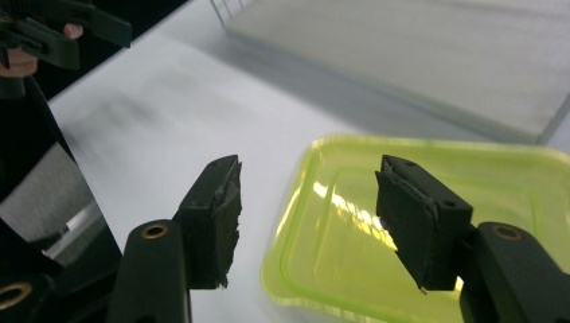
(1) Looking at this photo, what's the depth of the lid at (511, 195)? Use a full sentence.
Solution: The image puts the lid at (511, 195) at a depth of 198 mm.
(2) I'd like the distance from the camera to the surface at (566, 207). Use a full sentence.
Solution: From the viewpoint of this photo, the surface at (566, 207) is 185 mm away.
(3) Which of these two is further from the camera: the surface at (558, 206), the surface at (198, 109)? Use a full sentence.
Solution: Looking at the surface at (558, 206) and the surface at (198, 109), the one further back is the surface at (198, 109).
(4) Which is closer to the camera if you compare the surface at (187, 54) and the surface at (414, 222)? Use a full sentence.
Solution: Of the two, the surface at (187, 54) and the surface at (414, 222), the one nearest the camera is the surface at (414, 222).
(5) Tell me the distance from the camera to the surface at (409, 202). Use a full sentence.
Solution: Along the camera's viewing axis, the surface at (409, 202) is 81 mm out.
(6) Does the surface at (514, 30) sit beyond the 400 mm mark from the camera?
Solution: Nope
(7) what's the real distance the surface at (558, 206) to the lid at (511, 195)
Use a full sentence.
Solution: Measured point to point, the surface at (558, 206) and the lid at (511, 195) are 25 mm apart.
